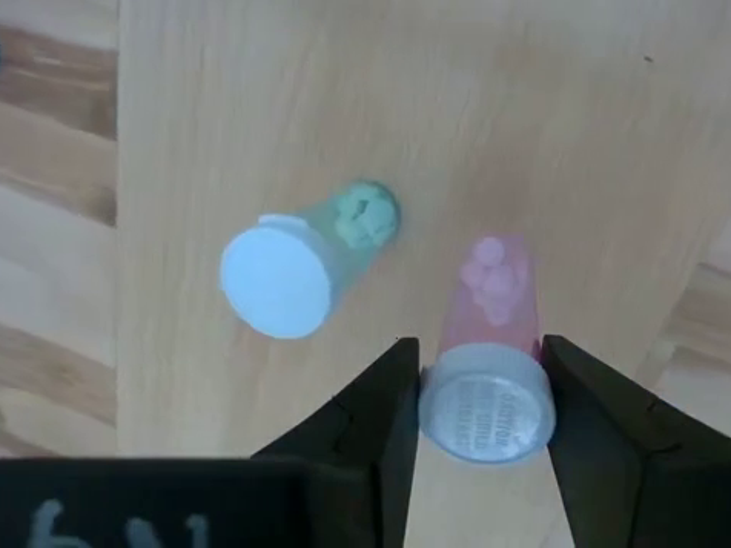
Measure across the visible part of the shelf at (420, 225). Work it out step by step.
Real size ≈ 20.5 cm
Opposite edges: (119, 225), (722, 225)
Size in the image = 722 − 119 = 603 px
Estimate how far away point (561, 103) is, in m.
0.140
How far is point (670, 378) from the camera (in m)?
0.208
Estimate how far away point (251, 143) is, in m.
0.164
